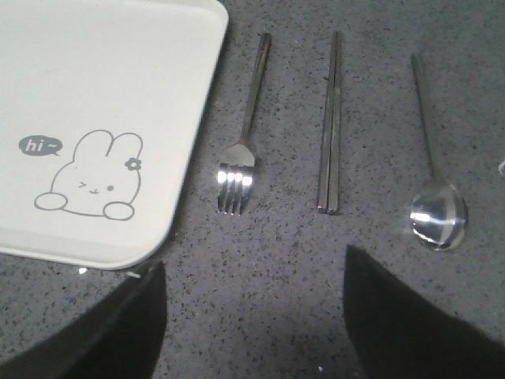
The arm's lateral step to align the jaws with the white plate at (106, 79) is 12 cm left.
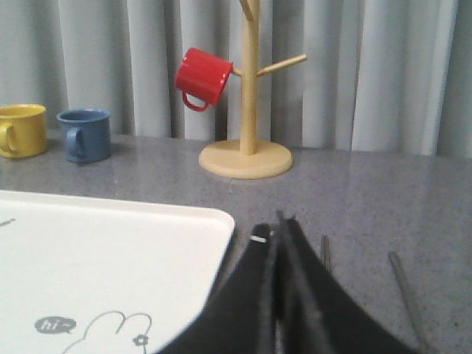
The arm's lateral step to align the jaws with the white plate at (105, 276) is 16 cm left.
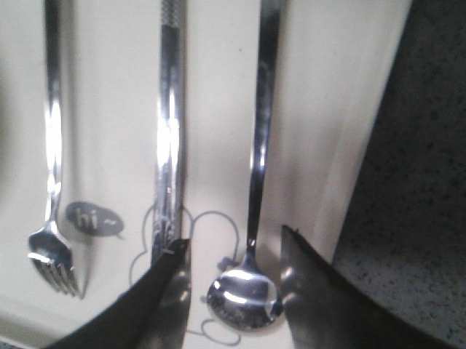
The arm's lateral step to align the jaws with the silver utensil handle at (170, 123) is 3 cm left.
